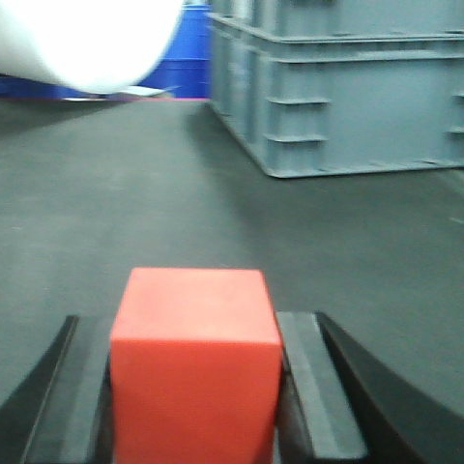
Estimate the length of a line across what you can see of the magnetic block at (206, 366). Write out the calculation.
Real size ≈ 3.2 cm
Edge pixels: (110, 366), (280, 366)
Apparent size = 280 − 110 = 170 px
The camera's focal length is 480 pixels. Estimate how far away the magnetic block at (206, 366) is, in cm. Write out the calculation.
Depth = focal length × real size / apparent size = 480 × 3.2 / 170 = 9.0 cm
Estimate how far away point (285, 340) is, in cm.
9.7
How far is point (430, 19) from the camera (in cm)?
79.1
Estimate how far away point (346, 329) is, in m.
0.499
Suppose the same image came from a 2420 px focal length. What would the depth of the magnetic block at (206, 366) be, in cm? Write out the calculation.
Depth = focal length × real size / apparent size = 2420 × 3.2 / 170 = 45.6 cm
